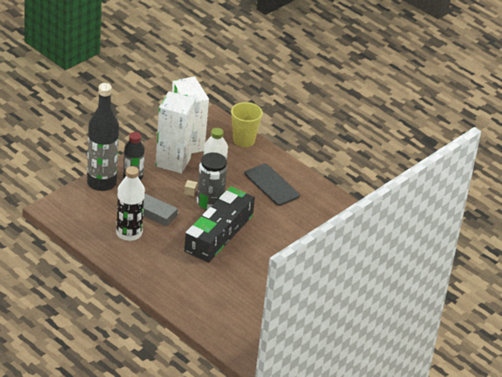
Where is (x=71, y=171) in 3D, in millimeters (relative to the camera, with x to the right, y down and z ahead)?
(-611, -57, 5828)

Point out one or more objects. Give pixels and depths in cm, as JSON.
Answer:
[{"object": "box", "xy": [219, 224], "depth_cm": 418.9}, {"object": "cup", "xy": [245, 123], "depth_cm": 446.8}]

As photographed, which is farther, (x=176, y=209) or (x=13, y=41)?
(x=13, y=41)

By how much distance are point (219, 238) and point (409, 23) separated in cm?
272.3

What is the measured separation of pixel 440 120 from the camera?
6.225 meters

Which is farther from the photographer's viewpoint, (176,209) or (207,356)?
(176,209)

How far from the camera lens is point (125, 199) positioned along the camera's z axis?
4130mm

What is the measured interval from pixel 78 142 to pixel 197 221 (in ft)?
6.030

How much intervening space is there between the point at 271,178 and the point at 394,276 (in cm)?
52.6

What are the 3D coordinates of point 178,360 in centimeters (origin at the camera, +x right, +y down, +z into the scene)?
(-22.0, 52.0, 518.9)

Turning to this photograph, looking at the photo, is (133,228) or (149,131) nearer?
(133,228)

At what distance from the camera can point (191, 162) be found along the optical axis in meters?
4.464

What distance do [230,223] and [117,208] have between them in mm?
279

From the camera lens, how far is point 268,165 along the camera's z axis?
14.664 feet

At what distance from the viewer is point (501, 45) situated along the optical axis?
6626 millimetres

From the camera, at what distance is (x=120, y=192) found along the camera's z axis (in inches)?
162.68

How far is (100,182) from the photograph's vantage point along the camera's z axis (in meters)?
4.329

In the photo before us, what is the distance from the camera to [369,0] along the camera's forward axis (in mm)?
6794
